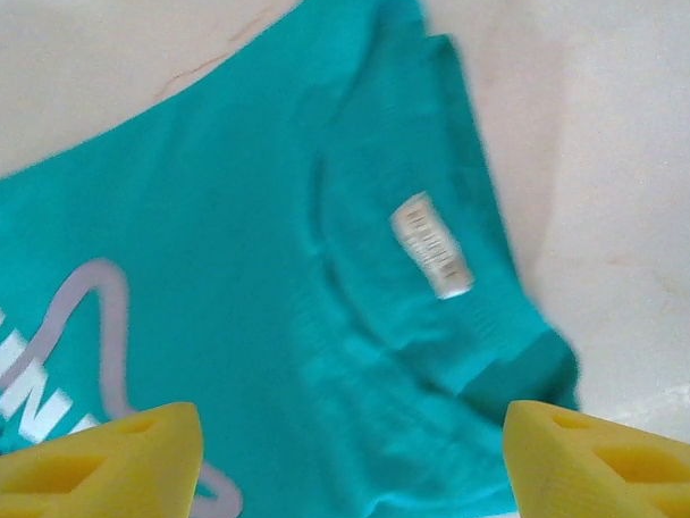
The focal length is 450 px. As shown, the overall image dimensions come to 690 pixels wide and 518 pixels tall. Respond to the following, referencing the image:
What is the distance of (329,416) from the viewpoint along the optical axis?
197 mm

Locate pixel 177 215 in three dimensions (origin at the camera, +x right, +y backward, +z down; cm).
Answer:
(-7.4, -19.6, -1.9)

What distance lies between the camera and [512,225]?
19.8cm

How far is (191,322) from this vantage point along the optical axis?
195 millimetres

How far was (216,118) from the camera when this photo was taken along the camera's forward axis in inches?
7.91

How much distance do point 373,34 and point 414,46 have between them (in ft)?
0.057

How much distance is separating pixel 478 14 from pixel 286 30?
0.278 ft

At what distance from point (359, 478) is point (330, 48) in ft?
0.607

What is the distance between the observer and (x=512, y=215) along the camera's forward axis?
19.8 centimetres

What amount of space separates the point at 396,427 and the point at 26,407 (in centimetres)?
17.1

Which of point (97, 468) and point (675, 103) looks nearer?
point (97, 468)

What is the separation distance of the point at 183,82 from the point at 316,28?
0.242 feet

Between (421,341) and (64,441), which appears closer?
(64,441)

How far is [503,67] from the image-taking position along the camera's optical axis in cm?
19.5

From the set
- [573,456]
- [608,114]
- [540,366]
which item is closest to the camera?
[573,456]

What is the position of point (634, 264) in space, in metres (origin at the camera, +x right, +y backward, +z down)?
(0.126, -0.192, 0.002)

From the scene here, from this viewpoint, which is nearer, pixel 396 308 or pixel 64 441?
pixel 64 441

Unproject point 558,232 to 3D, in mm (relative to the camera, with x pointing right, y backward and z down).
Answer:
(94, -196, -12)

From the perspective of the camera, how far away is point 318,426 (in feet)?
0.651

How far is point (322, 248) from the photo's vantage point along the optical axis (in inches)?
7.38

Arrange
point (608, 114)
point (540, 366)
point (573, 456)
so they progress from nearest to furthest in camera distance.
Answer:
point (573, 456), point (540, 366), point (608, 114)

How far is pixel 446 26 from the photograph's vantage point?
0.646 ft

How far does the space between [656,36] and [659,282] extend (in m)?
0.103
